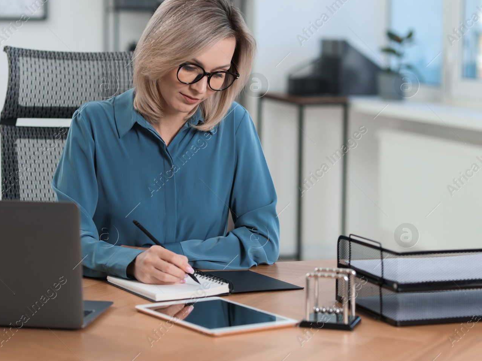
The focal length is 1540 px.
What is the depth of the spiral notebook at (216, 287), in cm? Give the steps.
Edge pixels: (107, 277), (301, 288)
Actual size ~ 38.7 cm
Apparent size = sqrt((301 - 107)**2 + (288 - 277)**2) = 194 px
Distance from the camera = focal length * actual size / apparent size = 1540 * 38.7 / 194 = 307.2 cm
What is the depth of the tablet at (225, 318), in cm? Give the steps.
Edge pixels: (135, 307), (297, 323)
Actual size ~ 30.4 cm
Apparent size = sqrt((297 - 135)**2 + (323 - 307)**2) = 163 px
Distance from the camera = focal length * actual size / apparent size = 1540 * 30.4 / 163 = 287.2 cm
